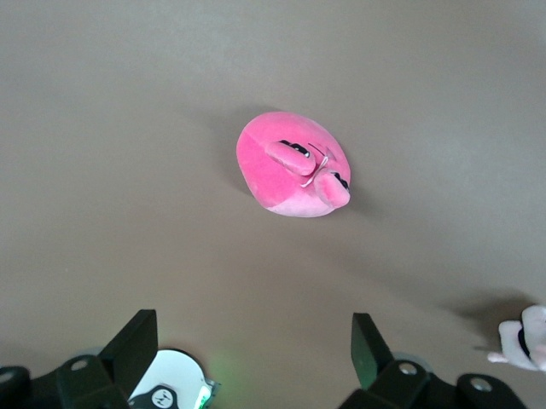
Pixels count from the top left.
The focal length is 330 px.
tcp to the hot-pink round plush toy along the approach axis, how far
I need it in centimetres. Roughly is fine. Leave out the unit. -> 24
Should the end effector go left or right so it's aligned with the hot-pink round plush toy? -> right
